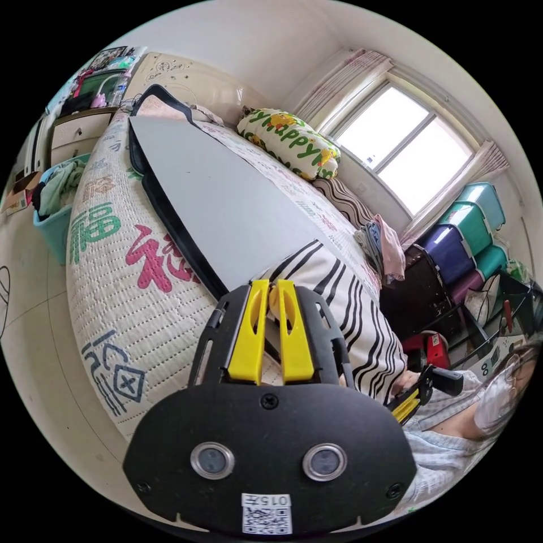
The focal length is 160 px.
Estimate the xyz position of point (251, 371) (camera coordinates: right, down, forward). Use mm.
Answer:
(-9, 41, 61)

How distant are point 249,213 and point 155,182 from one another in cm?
19.4

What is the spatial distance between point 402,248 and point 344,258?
1.143 meters

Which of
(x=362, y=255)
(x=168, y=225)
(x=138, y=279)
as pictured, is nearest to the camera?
(x=138, y=279)

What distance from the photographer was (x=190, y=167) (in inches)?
11.72

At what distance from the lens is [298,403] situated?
4.4 cm

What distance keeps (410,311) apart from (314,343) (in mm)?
1405

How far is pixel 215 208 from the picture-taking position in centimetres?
25.5

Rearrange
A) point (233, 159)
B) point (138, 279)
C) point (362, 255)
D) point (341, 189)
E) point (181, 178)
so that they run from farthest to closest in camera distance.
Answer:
point (341, 189), point (362, 255), point (233, 159), point (181, 178), point (138, 279)

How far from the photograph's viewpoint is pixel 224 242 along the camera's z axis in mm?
218

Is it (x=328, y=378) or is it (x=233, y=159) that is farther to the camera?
(x=233, y=159)

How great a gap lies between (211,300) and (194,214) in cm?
14.0

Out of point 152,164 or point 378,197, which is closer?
point 152,164

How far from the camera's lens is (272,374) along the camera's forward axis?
152 mm

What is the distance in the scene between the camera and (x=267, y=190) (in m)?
0.463

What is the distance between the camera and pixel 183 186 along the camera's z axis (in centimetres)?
24.0

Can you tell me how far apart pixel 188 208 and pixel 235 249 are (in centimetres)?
10.4

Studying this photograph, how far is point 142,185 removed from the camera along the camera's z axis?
200 millimetres

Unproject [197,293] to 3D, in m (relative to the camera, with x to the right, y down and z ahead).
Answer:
(-0.085, 0.019, 0.166)

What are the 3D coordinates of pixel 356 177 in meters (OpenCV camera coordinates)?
(0.923, -1.103, 1.420)

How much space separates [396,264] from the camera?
2.595 ft

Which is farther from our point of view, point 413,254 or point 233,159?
point 413,254

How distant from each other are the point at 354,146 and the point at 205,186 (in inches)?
83.82
